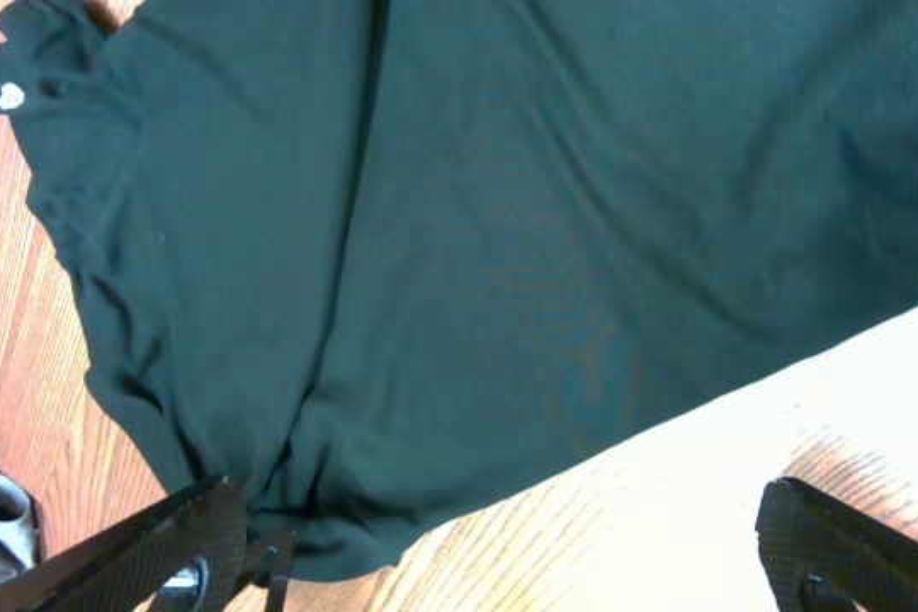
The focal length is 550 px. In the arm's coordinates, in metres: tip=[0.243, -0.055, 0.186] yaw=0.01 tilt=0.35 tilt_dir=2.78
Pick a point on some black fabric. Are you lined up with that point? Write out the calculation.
Black fabric: at (454, 230)
Spot straight below the gripper: (632, 262)
Offset right in the picture ≈ -0.096 m
Offset up in the picture ≈ 0.010 m
Picture right, in the arm's axes = (cos(yaw), sin(yaw)) = (cos(0.01), sin(0.01)) = (1.000, 0.010)
Picture up, in the arm's axes = (-sin(yaw), cos(yaw)) = (-0.010, 1.000)
Move = offset right × picture right + offset up × picture up = -0.096 × (1.000, 0.010) + 0.010 × (-0.010, 1.000) = (-0.096, 0.009) m
Target = tip + move = (0.243, -0.055) + (-0.096, 0.009) = (0.147, -0.046) m
Distance to move = √((-0.096)² + 0.009²) = 0.096 m
Lined up (within 0.02 m)? 0.096 ≥ 0.02, so no
